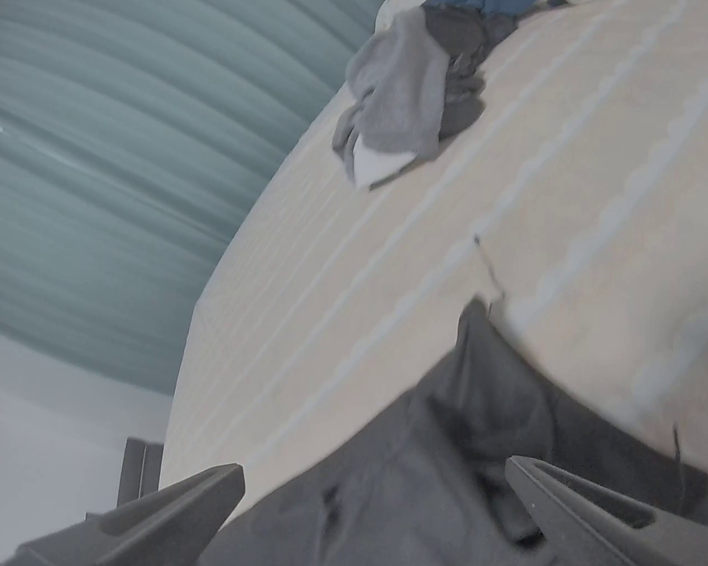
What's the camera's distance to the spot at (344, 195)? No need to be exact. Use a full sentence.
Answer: The camera is separated from the spot at (344, 195) by 0.45 m.
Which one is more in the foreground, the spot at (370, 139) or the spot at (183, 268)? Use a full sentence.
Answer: Between the spot at (370, 139) and the spot at (183, 268), the lens is nearest to the spot at (370, 139).
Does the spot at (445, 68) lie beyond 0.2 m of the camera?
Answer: yes
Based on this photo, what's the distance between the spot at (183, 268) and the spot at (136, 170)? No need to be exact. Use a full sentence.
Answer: In the real scene, the spot at (183, 268) and the spot at (136, 170) are separated by 0.60 m, point to point.
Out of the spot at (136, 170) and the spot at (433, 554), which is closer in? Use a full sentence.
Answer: Measured from the camera, the closer of the spot at (136, 170) and the spot at (433, 554) is the spot at (433, 554).
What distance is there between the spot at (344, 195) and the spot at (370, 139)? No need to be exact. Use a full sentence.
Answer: The straight-line distance between the spot at (344, 195) and the spot at (370, 139) is 0.15 m.
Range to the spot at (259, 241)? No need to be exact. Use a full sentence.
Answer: The distance between the lens and the spot at (259, 241) is 0.83 m.
